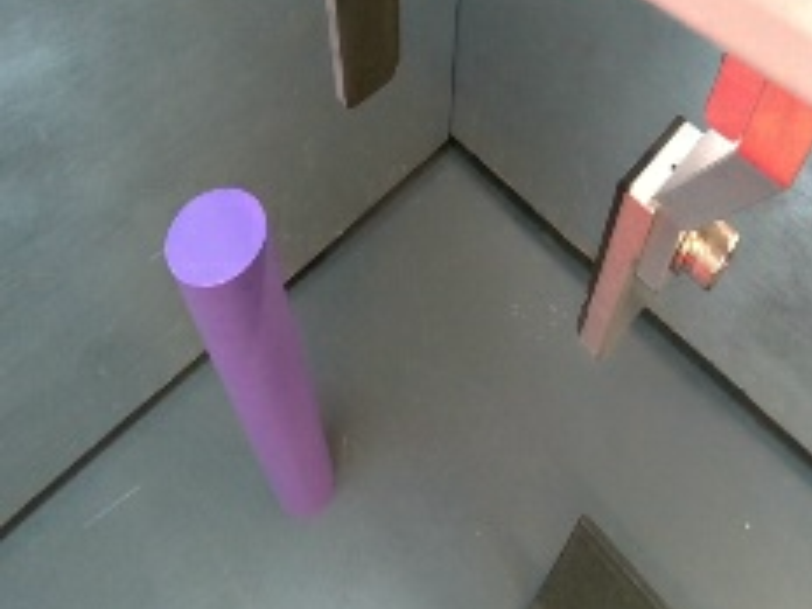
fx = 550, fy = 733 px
The object referred to as the purple cylinder peg is roughly 144 mm long.
The purple cylinder peg measures 32 mm across.
